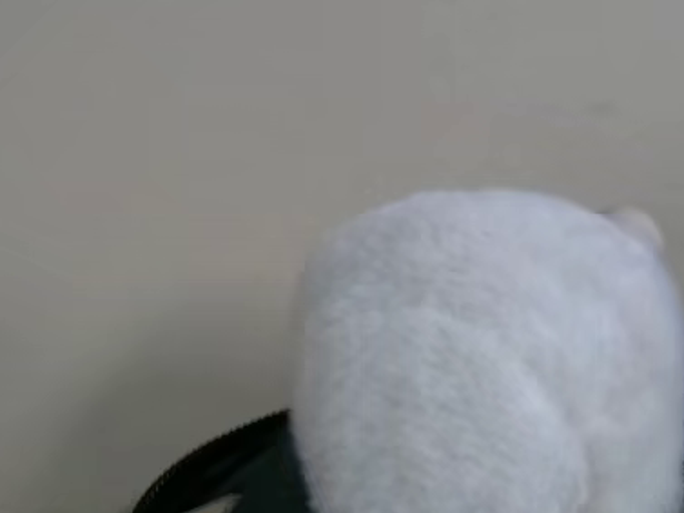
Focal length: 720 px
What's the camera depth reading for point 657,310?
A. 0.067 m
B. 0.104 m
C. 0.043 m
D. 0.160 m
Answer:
A. 0.067 m
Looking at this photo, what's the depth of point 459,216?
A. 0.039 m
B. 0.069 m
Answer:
B. 0.069 m
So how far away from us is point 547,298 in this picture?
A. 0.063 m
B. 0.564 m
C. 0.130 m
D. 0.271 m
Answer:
A. 0.063 m
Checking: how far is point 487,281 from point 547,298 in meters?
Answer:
0.006 m.
